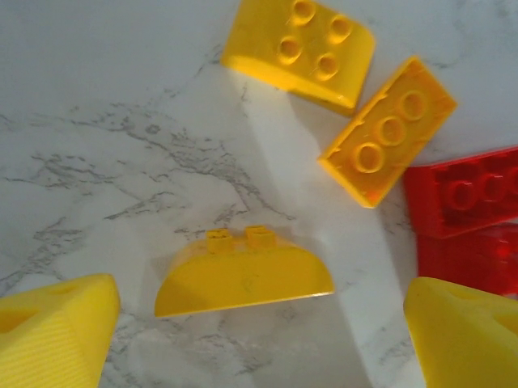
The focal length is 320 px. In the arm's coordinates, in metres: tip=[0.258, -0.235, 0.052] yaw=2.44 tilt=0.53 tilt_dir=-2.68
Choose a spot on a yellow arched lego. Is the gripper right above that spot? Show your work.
Yellow arched lego: pixel (243, 279)
Spot straight below the gripper: (251, 276)
Offset right in the picture ≈ -0.003 m
Offset up in the picture ≈ 0.000 m
Picture right, in the arm's axes = (cos(yaw), sin(yaw)) = (cos(2.44), sin(2.44)) = (-0.764, 0.645)
Picture up, in the arm's axes = (-sin(yaw), cos(yaw)) = (-0.645, -0.764)
Move = offset right × picture right + offset up × picture up = -0.003 × (-0.764, 0.645) + 0.000 × (-0.645, -0.764) = (0.002, -0.002) m
Goal = tip + move = (0.258, -0.235) + (0.002, -0.002) = (0.260, -0.237) m
Length of the move = √(0.002² + (-0.002)²) = 0.003 m
Lined up (within 0.02 m)? 0.003 < 0.02, so yes
